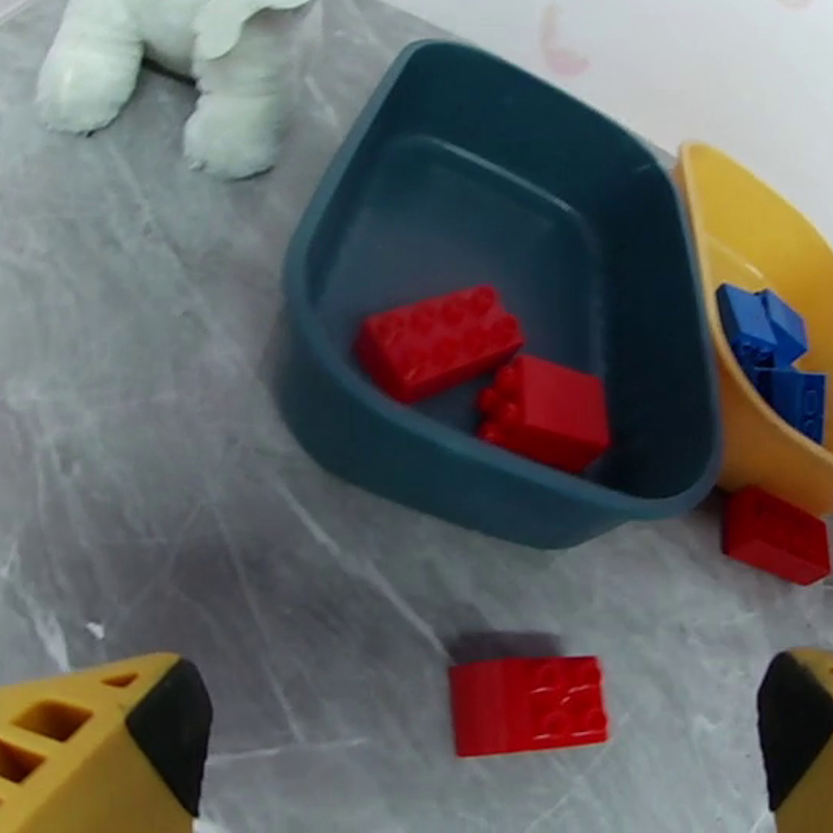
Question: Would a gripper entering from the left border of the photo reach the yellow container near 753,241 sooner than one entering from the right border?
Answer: No.

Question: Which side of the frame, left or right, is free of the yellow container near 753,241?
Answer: Left.

